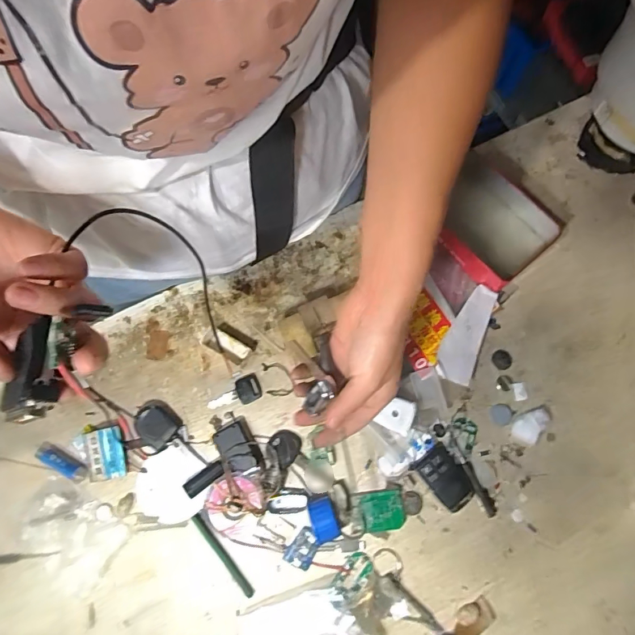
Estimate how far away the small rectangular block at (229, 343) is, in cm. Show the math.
Edge pixels: (207, 332), (248, 357)
Actual size parallel to the image plane ~ 4.7 cm
Apparent size = sqrt((248 - 207)**2 + (357 - 332)**2) = 48 px
Focal length ~ 440 px
Distance from the camera = focal length * actual size / apparent size = 440 * 4.7 / 48 = 43.1 cm
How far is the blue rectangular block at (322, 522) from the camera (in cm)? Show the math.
Edge pixels: (315, 495), (331, 542)
Actual size parallel to the image plane ~ 4.2 cm
Apparent size = sqrt((331 - 315)**2 + (542 - 495)**2) = 50 px
Distance from the camera = focal length * actual size / apparent size = 440 * 4.2 / 50 = 37.0 cm
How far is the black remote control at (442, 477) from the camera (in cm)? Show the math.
Edge pixels: (425, 453), (468, 502)
Actual size parallel to the image plane ~ 5.8 cm
Apparent size = sqrt((468 - 425)**2 + (502 - 453)**2) = 65 px
Distance from the camera = focal length * actual size / apparent size = 440 * 5.8 / 65 = 39.3 cm
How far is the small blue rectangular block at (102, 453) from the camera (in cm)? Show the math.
Edge pixels: (100, 428), (111, 479)
Actual size parallel to the image plane ~ 4.9 cm
Apparent size = sqrt((111 - 100)**2 + (479 - 428)**2) = 52 px
Distance from the camera = focal length * actual size / apparent size = 440 * 4.9 / 52 = 41.5 cm
